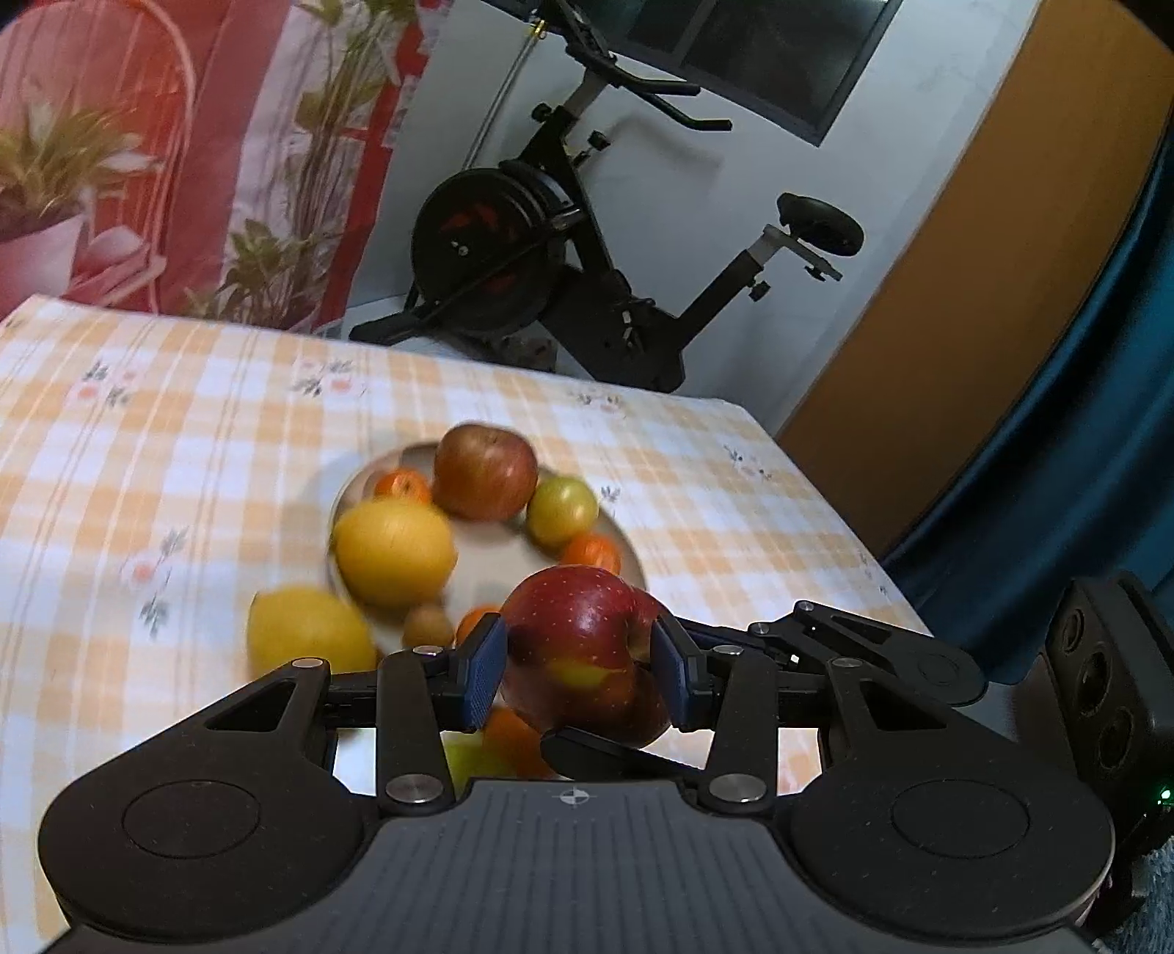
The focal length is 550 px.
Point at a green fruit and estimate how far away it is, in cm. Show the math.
Pixel: (562, 507)
Opposite edges: (530, 539), (588, 487)
Span in the image = sqrt((588 - 530)^2 + (539 - 487)^2) = 78 px
Actual span ≈ 5.1 cm
Distance = focal length * actual span / span in the image = 550 * 5.1 / 78 = 36.0 cm
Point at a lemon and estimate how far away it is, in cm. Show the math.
Pixel: (393, 551)
Opposite edges: (377, 498), (413, 607)
Span in the image = sqrt((413 - 377)^2 + (607 - 498)^2) = 115 px
Actual span ≈ 5.8 cm
Distance = focal length * actual span / span in the image = 550 * 5.8 / 115 = 27.7 cm
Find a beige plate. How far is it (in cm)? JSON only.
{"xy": [500, 558], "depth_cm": 34.0}
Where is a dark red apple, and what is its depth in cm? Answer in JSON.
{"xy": [580, 646], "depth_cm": 14.2}
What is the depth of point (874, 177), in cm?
108.1
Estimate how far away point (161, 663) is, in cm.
19.6
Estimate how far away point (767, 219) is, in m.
1.262
